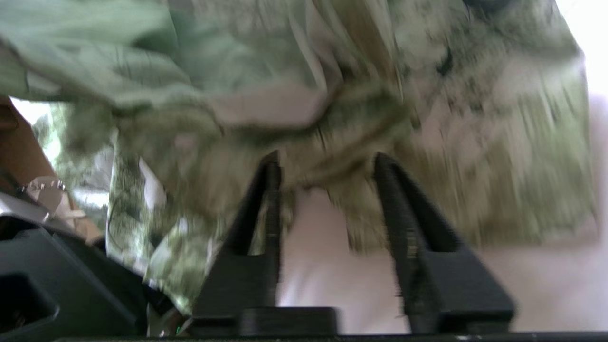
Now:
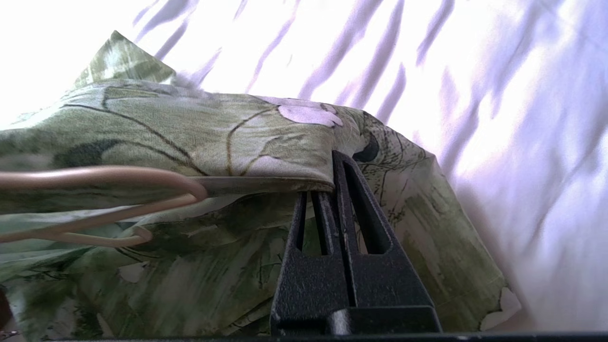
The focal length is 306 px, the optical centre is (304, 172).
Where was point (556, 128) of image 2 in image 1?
out of view
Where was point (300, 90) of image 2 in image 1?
out of view
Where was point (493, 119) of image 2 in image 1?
out of view
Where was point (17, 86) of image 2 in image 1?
out of view
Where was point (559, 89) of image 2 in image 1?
out of view
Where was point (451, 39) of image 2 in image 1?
out of view
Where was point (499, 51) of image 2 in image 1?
out of view
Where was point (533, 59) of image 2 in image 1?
out of view
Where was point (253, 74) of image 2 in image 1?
out of view
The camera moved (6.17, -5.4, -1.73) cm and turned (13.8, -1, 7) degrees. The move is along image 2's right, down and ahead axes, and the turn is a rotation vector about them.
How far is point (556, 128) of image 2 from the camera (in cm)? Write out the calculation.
Same point in image 1: out of view, so can't triangulate
Depth ~ 20.2 cm
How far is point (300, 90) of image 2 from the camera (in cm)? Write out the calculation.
Same point in image 1: out of view, so can't triangulate
Depth ~ 27.3 cm
